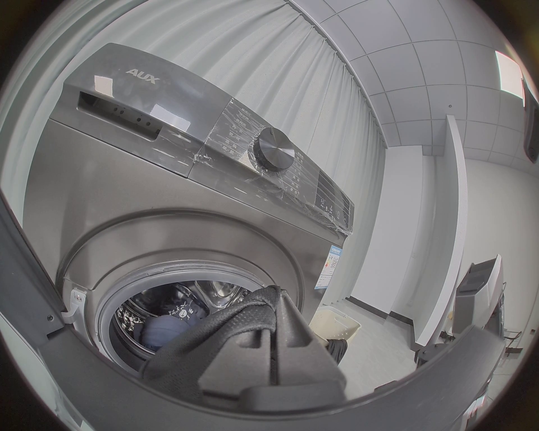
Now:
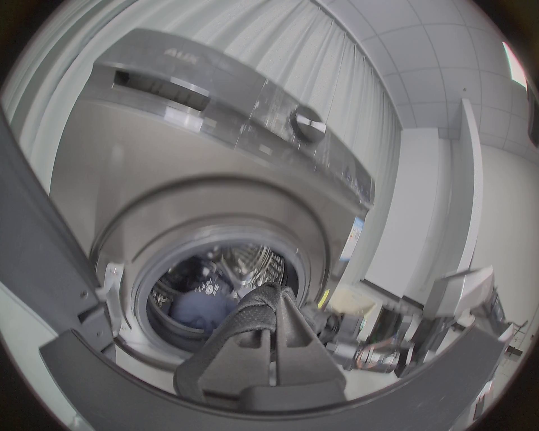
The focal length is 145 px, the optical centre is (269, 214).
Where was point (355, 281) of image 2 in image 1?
[341, 299]
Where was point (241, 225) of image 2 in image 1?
[198, 259]
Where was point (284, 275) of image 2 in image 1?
hidden
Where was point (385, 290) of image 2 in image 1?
[371, 307]
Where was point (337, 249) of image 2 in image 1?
[311, 279]
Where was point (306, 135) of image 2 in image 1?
[271, 161]
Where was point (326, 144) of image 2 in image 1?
[296, 169]
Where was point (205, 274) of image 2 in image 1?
[180, 297]
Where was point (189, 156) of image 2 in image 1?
[140, 187]
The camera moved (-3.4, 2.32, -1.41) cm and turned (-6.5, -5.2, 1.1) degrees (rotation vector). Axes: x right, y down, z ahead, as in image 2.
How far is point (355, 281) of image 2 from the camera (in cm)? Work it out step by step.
In image 1: (341, 299)
Lens distortion: too large to triangulate
Estimated depth ≈ 181.0 cm
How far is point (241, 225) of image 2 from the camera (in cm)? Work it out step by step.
In image 1: (198, 259)
Lens distortion: too large to triangulate
Estimated depth ≈ 19.2 cm
